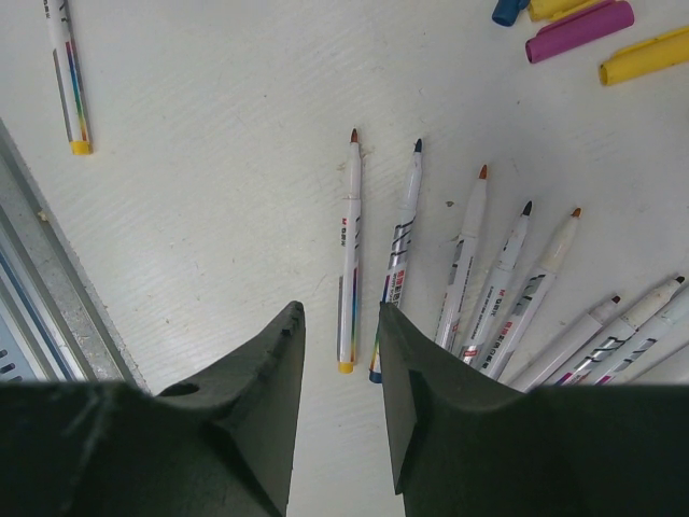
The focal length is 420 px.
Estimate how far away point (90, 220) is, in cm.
26.8
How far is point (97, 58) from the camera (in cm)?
24.5
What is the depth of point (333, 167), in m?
0.228
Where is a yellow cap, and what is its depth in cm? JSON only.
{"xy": [644, 56], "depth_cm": 18.0}
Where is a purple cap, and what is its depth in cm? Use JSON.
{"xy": [578, 30], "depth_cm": 18.2}
